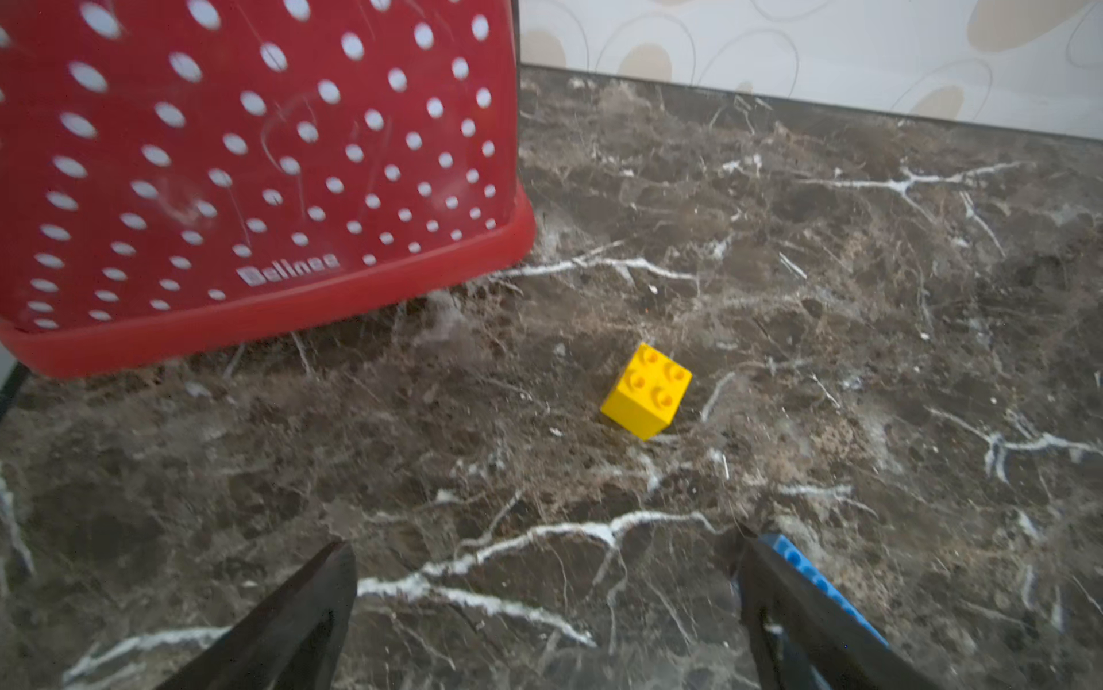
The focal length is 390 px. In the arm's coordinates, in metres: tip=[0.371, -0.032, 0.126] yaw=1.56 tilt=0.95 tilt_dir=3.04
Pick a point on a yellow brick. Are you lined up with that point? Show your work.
Yellow brick: at (647, 392)
Going straight down, the gripper lands at: (520, 560)
Gap right in the picture: about 0.061 m
Gap up in the picture: about 0.073 m
Picture right, in the arm's axes = (cos(yaw), sin(yaw)) = (cos(1.56), sin(1.56)) = (0.011, 1.000)
Picture up, in the arm's axes = (-sin(yaw), cos(yaw)) = (-1.000, 0.011)
Move = gap right * picture right + gap up * picture up = 0.061 * (0.011, 1.000) + 0.073 * (-1.000, 0.011) = (-0.072, 0.062) m
New position = tip + move = (0.371, -0.032) + (-0.072, 0.062) = (0.299, 0.030) m
Distance to move = sqrt((-0.072)^2 + 0.062^2) = 0.095 m
Lined up (within 0.02 m)? 0.095 >= 0.02, so no
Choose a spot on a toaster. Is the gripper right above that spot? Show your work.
Toaster: at (255, 178)
Going straight down, the gripper lands at: (520, 560)
Gap right in the picture: about -0.110 m
Gap up in the picture: about 0.123 m
Picture right, in the arm's axes = (cos(yaw), sin(yaw)) = (cos(1.56), sin(1.56)) = (0.011, 1.000)
Picture up, in the arm's axes = (-sin(yaw), cos(yaw)) = (-1.000, 0.011)
Move = gap right * picture right + gap up * picture up = -0.110 * (0.011, 1.000) + 0.123 * (-1.000, 0.011) = (-0.124, -0.109) m
New position = tip + move = (0.371, -0.032) + (-0.124, -0.109) = (0.247, -0.141) m
Distance to move = sqrt((-0.124)^2 + (-0.109)^2) = 0.165 m
Lined up (within 0.02 m)? 0.165 >= 0.02, so no
